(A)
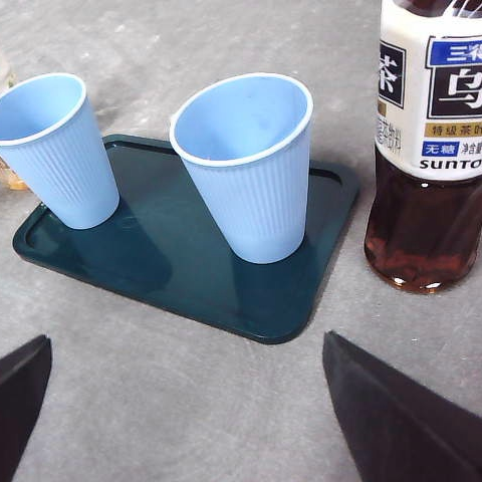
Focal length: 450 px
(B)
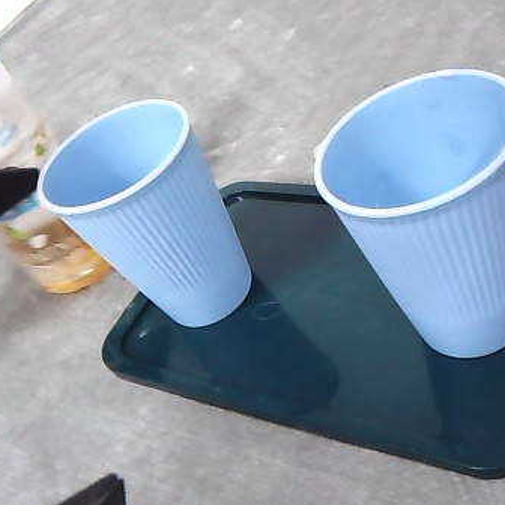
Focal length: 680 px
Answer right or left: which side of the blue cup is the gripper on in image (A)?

right

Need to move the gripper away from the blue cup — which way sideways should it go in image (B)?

left

